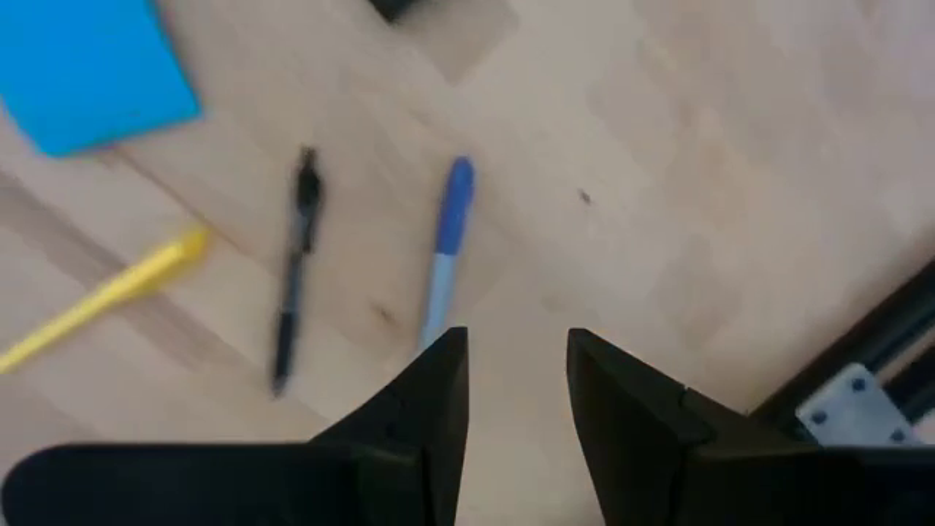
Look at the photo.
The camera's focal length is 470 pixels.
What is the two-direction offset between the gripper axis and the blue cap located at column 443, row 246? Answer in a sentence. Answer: It's 2.5 cm left and 2.5 cm down in the gripper's frame.
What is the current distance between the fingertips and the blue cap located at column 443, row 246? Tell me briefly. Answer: 15.1 cm in a straight line.
